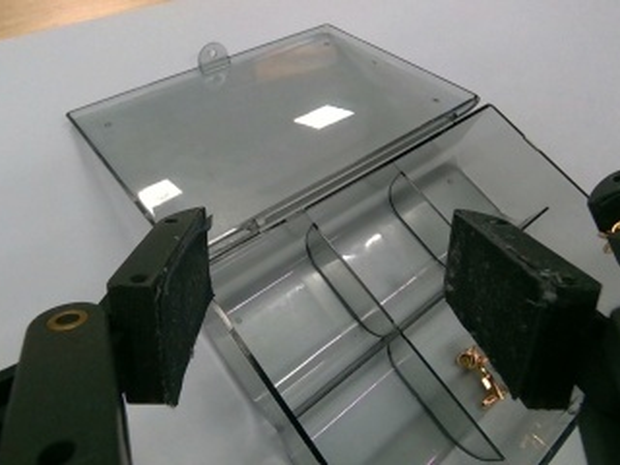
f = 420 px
is the surface at (x=551, y=175) nearer to camera compared to the surface at (x=314, y=396)
Answer:
no
depth check: the surface at (x=367, y=84) beyond the surface at (x=57, y=214)?
Answer:
yes
Could you tell me how far apart the surface at (x=384, y=392) and the surface at (x=57, y=214) really are?
Answer:
~17.1cm
Can you see whether the surface at (x=384, y=392) or the surface at (x=425, y=264) is farther from the camera?
Answer:
the surface at (x=425, y=264)
For this image, is the surface at (x=460, y=68) less than 20cm away from the camera?
Answer:
no
